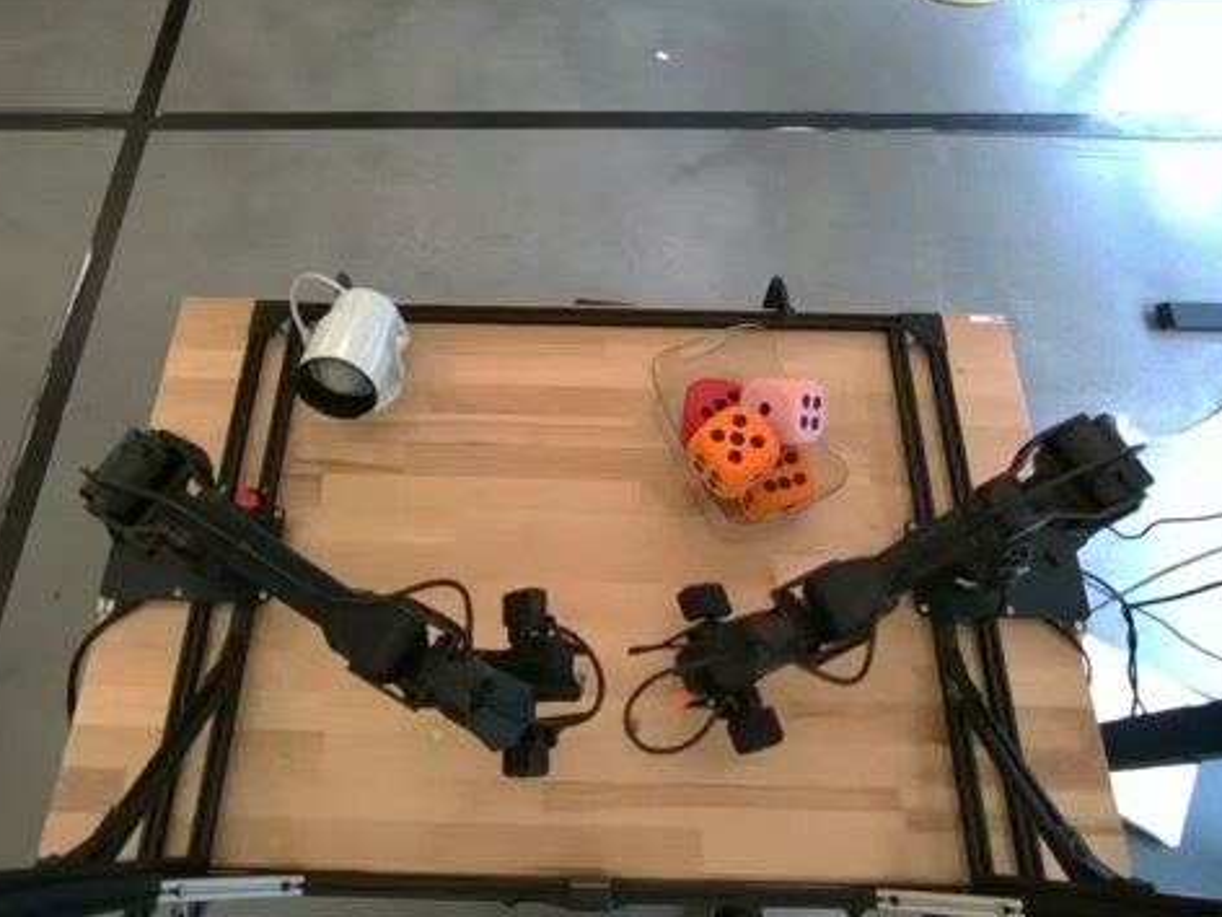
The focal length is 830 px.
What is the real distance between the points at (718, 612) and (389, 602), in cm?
39.2
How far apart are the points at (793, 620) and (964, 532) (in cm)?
18.2
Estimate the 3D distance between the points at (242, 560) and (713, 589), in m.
0.52
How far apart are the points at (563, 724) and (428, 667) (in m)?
0.18
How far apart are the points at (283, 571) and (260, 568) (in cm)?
1.8
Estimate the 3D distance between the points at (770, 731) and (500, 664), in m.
0.31
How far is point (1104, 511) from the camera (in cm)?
66.5
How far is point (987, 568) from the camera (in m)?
0.89
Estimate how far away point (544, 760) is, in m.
0.77
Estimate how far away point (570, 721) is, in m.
0.83
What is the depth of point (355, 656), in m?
0.70
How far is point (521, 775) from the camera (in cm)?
77.4
